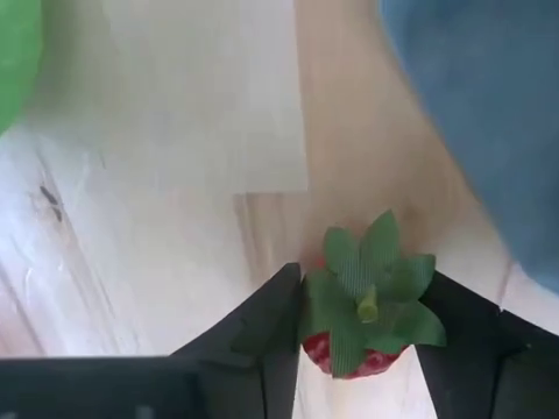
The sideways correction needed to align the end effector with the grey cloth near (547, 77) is 3.9 centimeters to the right.
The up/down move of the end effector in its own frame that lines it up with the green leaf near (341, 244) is 1.5 centimeters up.
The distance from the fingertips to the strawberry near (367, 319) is 2.5 centimeters.
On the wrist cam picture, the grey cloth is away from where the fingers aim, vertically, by 5.5 centimeters up.
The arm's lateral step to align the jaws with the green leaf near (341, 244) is 0.5 centimeters to the left.
